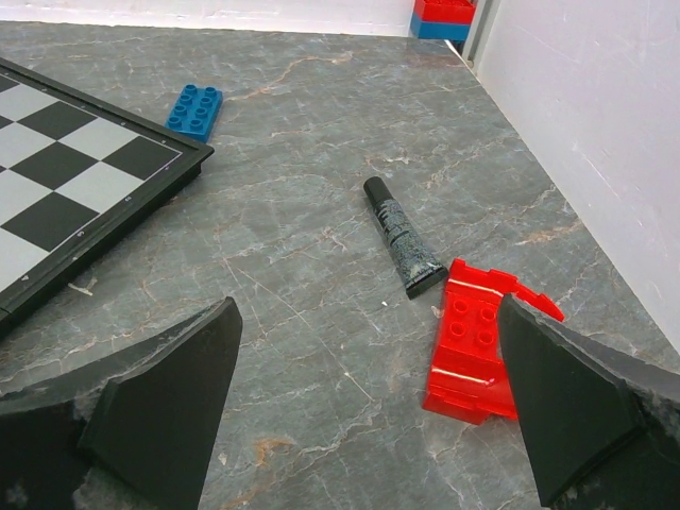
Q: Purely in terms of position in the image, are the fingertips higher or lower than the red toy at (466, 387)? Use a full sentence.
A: The fingertips are higher in the image.
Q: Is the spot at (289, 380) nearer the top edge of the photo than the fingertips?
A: No.
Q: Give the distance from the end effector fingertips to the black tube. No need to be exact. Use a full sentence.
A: The black tube lies roughly 14 centimeters from the fingertips.
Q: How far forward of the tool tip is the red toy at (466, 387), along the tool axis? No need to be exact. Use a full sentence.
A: The gripper's remaining advance to be level with the red toy at (466, 387) is 2 centimeters.
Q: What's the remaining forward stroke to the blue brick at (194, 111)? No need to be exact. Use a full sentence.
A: Projected onto the approach axis, the distance from the fingertips to the blue brick at (194, 111) comes to 23 centimeters.
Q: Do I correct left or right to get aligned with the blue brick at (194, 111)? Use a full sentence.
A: To center on the blue brick at (194, 111), the arm must translate left.
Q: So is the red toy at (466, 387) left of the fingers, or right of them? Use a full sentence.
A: From the hand's current position, the red toy at (466, 387) is to the right.
